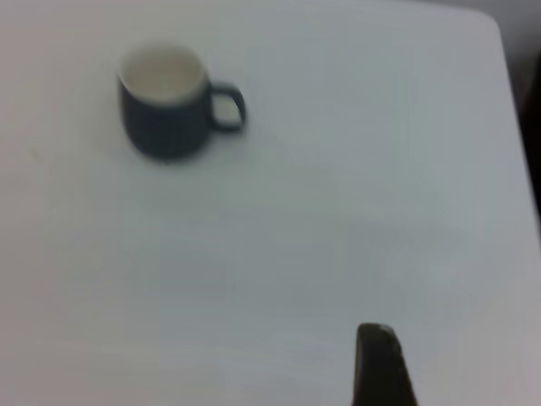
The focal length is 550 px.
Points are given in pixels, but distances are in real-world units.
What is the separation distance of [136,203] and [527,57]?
25.48 inches

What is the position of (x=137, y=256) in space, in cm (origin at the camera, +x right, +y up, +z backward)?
(-12.3, -5.0, -51.3)

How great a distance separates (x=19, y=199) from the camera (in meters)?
0.535

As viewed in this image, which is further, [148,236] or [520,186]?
[520,186]

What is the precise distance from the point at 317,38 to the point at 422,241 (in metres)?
0.289

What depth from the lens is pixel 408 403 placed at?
9.3cm

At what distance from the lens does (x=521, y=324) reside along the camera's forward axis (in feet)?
1.645

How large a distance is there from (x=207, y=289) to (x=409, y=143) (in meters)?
0.274

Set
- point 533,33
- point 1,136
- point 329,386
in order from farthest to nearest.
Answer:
1. point 533,33
2. point 1,136
3. point 329,386

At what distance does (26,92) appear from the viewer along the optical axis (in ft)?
1.970

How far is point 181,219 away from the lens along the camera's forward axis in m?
0.536

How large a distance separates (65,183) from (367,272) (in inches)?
12.06

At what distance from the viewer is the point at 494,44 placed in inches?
27.34

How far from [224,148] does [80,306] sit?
8.40 inches

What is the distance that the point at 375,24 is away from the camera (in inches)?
27.49

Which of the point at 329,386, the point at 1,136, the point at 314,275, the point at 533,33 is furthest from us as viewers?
the point at 533,33

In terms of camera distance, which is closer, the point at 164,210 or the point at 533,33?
the point at 164,210

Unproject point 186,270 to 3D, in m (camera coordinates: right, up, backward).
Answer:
(-0.078, -0.062, -0.509)

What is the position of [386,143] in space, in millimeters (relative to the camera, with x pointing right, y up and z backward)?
(126, 64, -602)

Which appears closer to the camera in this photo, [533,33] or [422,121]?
[422,121]

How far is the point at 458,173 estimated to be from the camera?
0.587 metres

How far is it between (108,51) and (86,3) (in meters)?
0.084

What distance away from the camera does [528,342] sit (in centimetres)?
49.3
